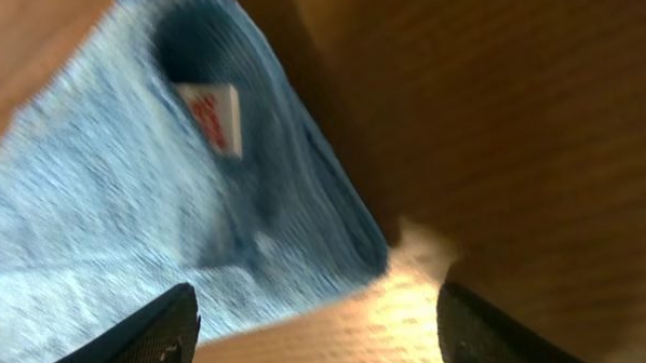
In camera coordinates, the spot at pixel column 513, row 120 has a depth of 8.1 centimeters.
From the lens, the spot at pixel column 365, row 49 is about 9.1 centimeters away.
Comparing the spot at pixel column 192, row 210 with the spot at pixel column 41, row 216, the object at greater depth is the spot at pixel column 41, row 216.
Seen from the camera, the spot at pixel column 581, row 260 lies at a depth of 8.1 centimeters.
